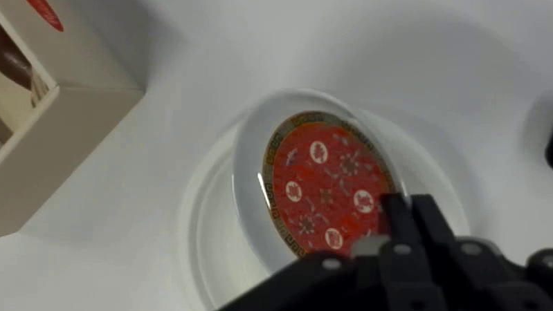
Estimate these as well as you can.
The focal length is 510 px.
the small white dish at (321,180) camera depth: 21 cm
the wooden box at (93,118) camera depth: 27 cm
the surface at (68,220) distance from lens: 31 cm
estimated depth of the surface at (286,121): 22 cm
viewer distance to the surface at (421,5): 23 cm
the surface at (39,51) depth: 24 cm
